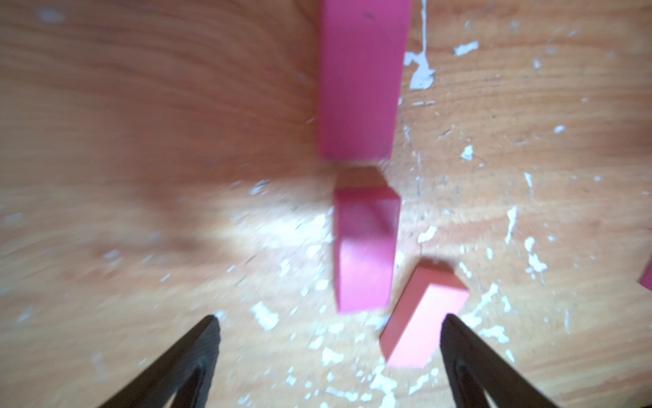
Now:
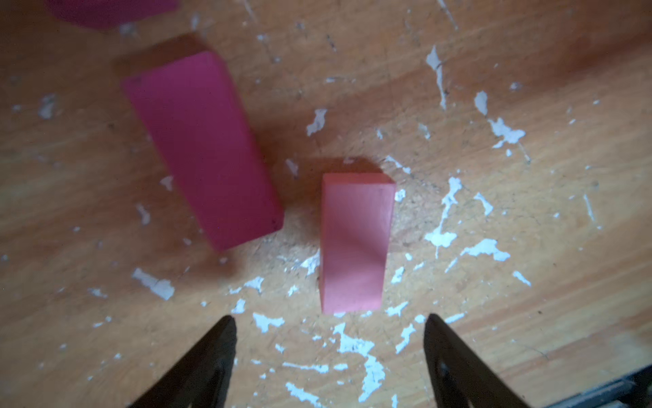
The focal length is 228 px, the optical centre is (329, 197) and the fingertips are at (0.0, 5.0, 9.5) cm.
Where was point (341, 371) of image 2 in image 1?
[365, 401]
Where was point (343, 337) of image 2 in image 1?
[377, 377]
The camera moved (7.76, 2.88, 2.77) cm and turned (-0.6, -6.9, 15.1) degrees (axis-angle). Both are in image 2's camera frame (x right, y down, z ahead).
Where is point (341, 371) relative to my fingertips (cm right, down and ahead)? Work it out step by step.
Match in image 1: (365, 401)
Lens distortion: small
Without the rotation = (365, 401) rotated by (0.6, 6.9, -15.1) degrees = (447, 385)
Parallax in x = 447 - 341 = 106 px
Pixels from centre = 447 - 329 = 118 px
Depth = (focal length * move right - pixels from centre * move ahead) / parallax = (228 * 7.76 - 118 * 2.77) / 106 = (1769.28 - 326.86) / 106 = 1442.42 / 106 = 13.6 cm
Right of the camera ~ 0.7 cm
Down from the camera ~ 9.7 cm
Offset = (right, down, depth) - fingertips = (0.7, 9.7, 13.6) - (0.0, 5.0, 9.5) = (0.7, 4.7, 4.1) cm
Would the fingertips close on that exact spot? no
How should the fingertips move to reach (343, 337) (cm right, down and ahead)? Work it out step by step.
Match in image 1: (377, 377)
Lens distortion: small
Without the rotation = (377, 377) rotated by (0.6, 6.9, -15.1) degrees = (453, 358)
Parallax in x = 453 - 343 = 110 px
Pixels from centre = 453 - 329 = 124 px
Depth = (focal length * move right - pixels from centre * move ahead) / parallax = (228 * 7.76 - 124 * 2.77) / 110 = (1769.28 - 343.48) / 110 = 1425.8 / 110 = 13.0 cm
Right of the camera ~ 0.8 cm
Down from the camera ~ 7.5 cm
Offset = (right, down, depth) - fingertips = (0.8, 7.5, 13.0) - (0.0, 5.0, 9.5) = (0.8, 2.5, 3.5) cm
Would the fingertips close on that exact spot? no
